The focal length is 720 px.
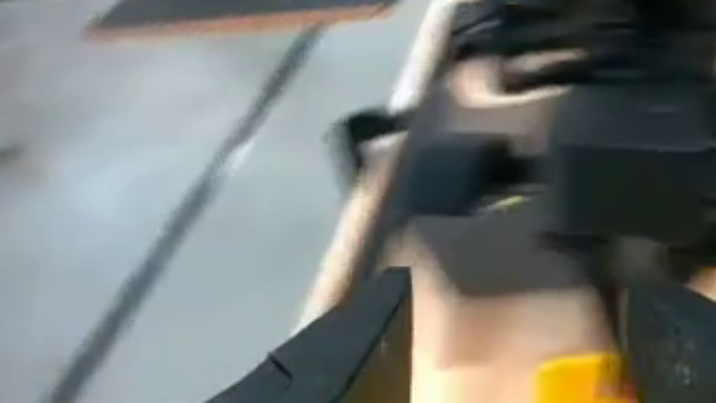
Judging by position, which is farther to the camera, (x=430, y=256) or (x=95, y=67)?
(x=95, y=67)

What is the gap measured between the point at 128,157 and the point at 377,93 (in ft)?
2.727

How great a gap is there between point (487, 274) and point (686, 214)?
0.844 feet

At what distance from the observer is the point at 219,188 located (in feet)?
7.010

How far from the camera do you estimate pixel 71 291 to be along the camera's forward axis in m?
1.982

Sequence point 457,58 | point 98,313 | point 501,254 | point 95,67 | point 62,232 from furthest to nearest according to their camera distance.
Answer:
point 95,67 → point 62,232 → point 98,313 → point 457,58 → point 501,254

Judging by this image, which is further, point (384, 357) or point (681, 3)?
point (681, 3)

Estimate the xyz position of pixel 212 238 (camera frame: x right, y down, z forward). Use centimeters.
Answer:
(-37.5, 9.8, 196.7)

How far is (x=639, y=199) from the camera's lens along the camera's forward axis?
0.189 metres

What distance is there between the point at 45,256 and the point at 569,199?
2.156 meters

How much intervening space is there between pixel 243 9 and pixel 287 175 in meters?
1.205

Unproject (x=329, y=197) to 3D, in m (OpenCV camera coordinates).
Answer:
(-0.069, -0.013, 1.945)

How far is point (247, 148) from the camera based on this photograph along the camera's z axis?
2.243 m

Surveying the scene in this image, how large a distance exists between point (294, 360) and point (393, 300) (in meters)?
0.019

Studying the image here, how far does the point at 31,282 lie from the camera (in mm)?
2060

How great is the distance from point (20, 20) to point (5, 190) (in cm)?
147.4

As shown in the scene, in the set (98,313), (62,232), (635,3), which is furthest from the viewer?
(62,232)

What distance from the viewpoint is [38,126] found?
275.2cm

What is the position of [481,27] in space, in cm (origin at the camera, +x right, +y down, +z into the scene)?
(11.8, -16.5, 66.5)

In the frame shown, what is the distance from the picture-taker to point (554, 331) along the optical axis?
1.372 ft

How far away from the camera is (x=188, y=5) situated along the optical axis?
3.187 m

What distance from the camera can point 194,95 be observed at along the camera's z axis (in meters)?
2.594

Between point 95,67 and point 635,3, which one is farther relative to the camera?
point 95,67
